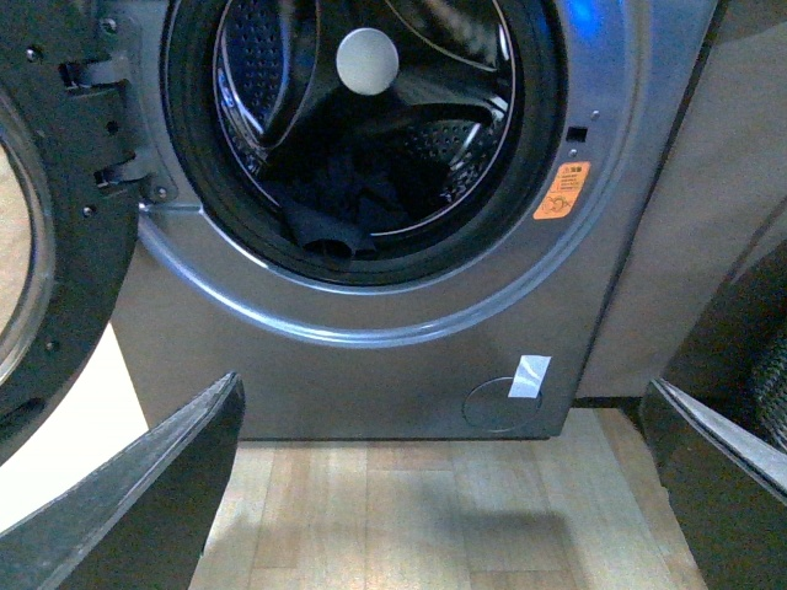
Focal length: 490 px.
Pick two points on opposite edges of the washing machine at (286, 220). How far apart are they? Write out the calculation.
True size: about 56.0 cm
Edge pixels: (41, 220), (638, 220)
Size in pixels = 638 - 41 = 597 px
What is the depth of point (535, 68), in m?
0.462
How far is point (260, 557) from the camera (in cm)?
63.3
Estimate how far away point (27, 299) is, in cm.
38.3
